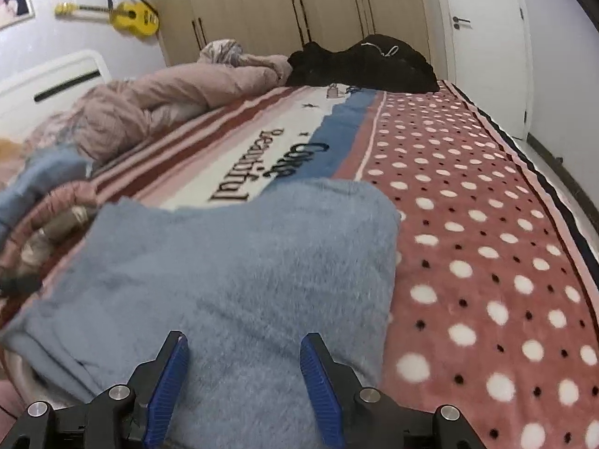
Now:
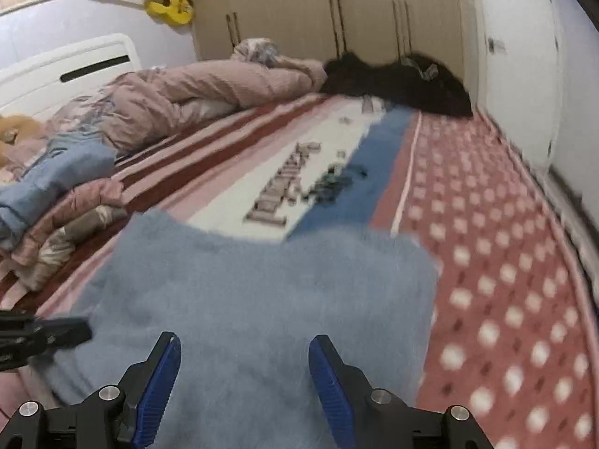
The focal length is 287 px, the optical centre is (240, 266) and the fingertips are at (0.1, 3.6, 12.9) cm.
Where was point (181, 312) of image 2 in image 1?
[151, 278]
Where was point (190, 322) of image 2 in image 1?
[160, 285]
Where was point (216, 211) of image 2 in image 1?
[183, 197]
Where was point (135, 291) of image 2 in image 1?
[107, 267]
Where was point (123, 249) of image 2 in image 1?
[94, 235]
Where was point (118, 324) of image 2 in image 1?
[92, 299]
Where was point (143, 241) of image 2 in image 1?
[113, 225]
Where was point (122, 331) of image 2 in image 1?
[96, 304]
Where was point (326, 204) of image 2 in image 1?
[287, 175]
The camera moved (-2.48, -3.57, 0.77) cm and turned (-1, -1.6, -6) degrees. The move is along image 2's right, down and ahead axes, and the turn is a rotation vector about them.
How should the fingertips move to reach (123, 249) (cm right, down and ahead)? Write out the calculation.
Same point in image 1: (94, 235)
Lens distortion: too large to triangulate
Depth ≈ 26.1 cm
Right of the camera ≈ -11.4 cm
Down from the camera ≈ -1.6 cm
Offset = (right, down, depth) - fingertips = (-11.4, -1.6, 26.1) - (0.1, 3.6, 12.9) = (-11.5, -5.2, 13.2) cm
Between the fingers? no
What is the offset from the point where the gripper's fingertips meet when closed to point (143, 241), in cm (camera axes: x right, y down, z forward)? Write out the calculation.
Same point in image 1: (113, 225)
Lens distortion: too large to triangulate
Depth ≈ 26.6 cm
Right of the camera ≈ -9.5 cm
Down from the camera ≈ -2.3 cm
Offset = (right, down, depth) - fingertips = (-9.5, -2.3, 26.6) - (0.1, 3.6, 12.9) = (-9.6, -5.9, 13.7) cm
Between the fingers? no
